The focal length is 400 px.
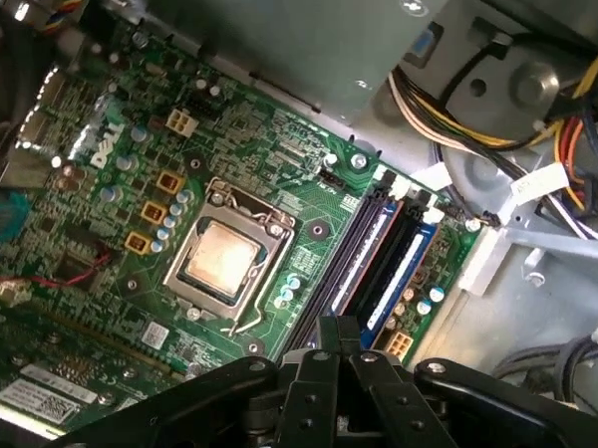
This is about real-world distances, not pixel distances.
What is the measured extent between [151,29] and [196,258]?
0.411ft

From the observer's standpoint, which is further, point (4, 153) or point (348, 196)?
point (348, 196)

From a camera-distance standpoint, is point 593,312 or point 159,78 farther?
point 593,312

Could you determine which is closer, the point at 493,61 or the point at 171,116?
the point at 171,116

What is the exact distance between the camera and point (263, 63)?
0.186 metres

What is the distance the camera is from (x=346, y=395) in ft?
0.404

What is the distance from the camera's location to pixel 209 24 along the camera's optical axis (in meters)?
0.171

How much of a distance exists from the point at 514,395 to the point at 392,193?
0.120m

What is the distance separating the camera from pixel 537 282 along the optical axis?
192 mm

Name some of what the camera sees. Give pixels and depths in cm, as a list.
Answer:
- motherboard [107,231]: 21.4 cm

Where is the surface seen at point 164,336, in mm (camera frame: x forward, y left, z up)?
(219, 74, -62)

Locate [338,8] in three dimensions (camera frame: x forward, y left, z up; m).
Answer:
(0.101, -0.010, 0.056)

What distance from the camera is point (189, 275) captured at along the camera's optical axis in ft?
0.697

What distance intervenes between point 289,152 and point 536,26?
0.153 meters

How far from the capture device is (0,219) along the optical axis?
200mm

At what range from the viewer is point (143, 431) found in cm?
8.2

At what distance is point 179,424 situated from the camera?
89 millimetres

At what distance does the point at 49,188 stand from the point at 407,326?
209 millimetres
